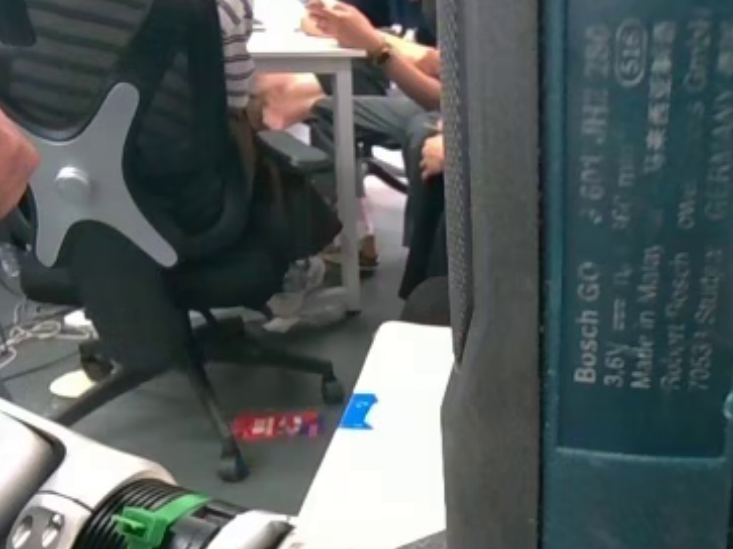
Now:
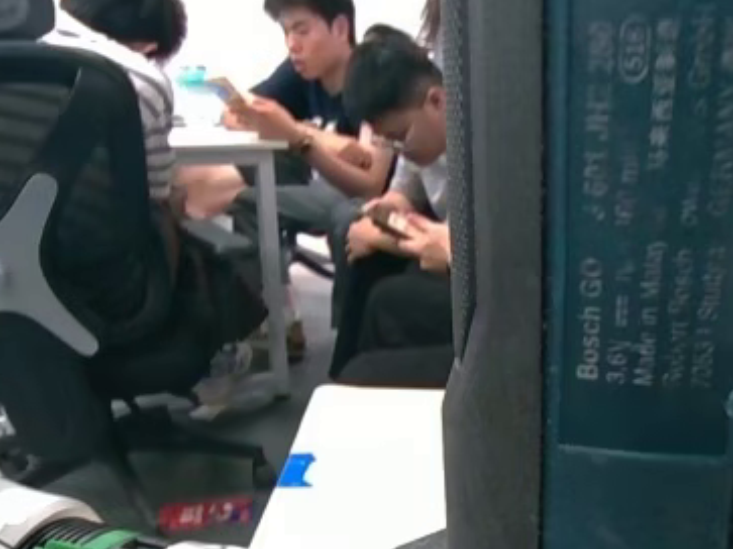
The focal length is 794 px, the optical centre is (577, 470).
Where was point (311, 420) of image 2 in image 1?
[376, 359]
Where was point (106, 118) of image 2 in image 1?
[185, 24]
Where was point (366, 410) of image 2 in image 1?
[431, 349]
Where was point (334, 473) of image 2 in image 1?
[396, 416]
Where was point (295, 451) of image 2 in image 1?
[358, 390]
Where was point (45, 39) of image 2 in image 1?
out of view
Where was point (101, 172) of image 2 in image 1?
[181, 81]
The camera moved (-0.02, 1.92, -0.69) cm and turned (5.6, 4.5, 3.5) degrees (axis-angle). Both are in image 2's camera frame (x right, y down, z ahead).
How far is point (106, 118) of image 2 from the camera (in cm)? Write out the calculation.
Match in image 1: (185, 24)
Lens distortion: too large to triangulate
Depth ≈ 109.0 cm
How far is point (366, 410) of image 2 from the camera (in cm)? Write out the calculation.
Match in image 1: (431, 349)
Lens distortion: small
Without the rotation = (431, 349) rotated by (-5.6, -4.5, -3.5) degrees = (362, 437)
Disparity in y = 437 - 410 = 27 px
Pixels from centre = 437 - 470 = -33 px
Depth = (focal length · move down - pixels from centre · move ahead) / disparity = (794 · 1.92 - (-33) · (-0.69)) / 27 = (1524.48 - 22.77) / 27 = 1501.71 / 27 = 55.6 cm
